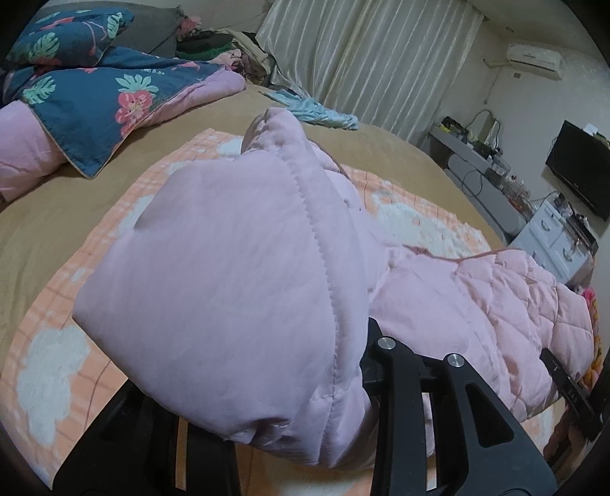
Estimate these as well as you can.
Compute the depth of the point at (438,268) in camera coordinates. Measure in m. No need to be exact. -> 0.17m
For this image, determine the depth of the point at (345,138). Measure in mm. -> 936mm
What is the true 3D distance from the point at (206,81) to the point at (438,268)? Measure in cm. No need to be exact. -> 114cm
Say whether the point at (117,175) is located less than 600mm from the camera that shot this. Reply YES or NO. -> YES
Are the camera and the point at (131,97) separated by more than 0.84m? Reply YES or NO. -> NO
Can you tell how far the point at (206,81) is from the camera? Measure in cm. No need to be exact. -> 81cm
